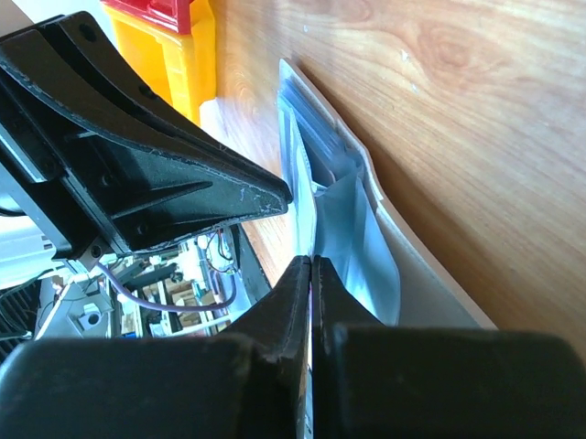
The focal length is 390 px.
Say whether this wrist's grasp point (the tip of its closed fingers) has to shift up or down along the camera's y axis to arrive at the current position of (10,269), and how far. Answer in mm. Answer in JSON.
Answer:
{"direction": "down", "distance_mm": 37}

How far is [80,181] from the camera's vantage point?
170 millimetres

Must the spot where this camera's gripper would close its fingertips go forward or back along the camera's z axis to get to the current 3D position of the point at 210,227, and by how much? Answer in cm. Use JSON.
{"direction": "forward", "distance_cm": 4.0}

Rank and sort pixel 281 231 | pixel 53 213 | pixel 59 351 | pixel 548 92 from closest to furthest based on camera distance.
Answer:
1. pixel 59 351
2. pixel 548 92
3. pixel 53 213
4. pixel 281 231

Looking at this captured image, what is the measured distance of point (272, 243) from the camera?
32.9cm

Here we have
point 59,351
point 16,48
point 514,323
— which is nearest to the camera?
point 59,351

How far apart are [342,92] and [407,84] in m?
0.04

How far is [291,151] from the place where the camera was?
0.607ft

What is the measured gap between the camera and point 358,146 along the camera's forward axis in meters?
0.13

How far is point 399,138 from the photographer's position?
11.6 centimetres

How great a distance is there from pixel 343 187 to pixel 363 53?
0.147 feet

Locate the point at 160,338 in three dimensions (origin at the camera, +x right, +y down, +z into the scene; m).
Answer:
(-0.012, 0.010, 0.035)

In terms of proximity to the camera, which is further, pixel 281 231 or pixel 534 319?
pixel 281 231

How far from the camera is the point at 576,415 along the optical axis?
29mm

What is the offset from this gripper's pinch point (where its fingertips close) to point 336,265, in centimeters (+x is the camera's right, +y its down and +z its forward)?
(1.6, 0.1, 0.4)

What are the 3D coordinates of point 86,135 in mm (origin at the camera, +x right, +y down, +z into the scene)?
(-86, -35, 166)

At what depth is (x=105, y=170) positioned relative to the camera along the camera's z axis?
0.18 meters

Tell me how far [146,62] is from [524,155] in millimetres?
407

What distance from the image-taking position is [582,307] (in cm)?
7.2

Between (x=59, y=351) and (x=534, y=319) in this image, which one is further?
(x=534, y=319)

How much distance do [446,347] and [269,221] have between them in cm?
28.7

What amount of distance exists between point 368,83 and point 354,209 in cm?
4.4

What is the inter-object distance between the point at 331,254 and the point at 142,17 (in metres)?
0.24

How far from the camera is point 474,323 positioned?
0.10 meters

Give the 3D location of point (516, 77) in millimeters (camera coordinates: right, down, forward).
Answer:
(43, -28, 73)

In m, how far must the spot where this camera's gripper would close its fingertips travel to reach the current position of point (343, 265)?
0.02
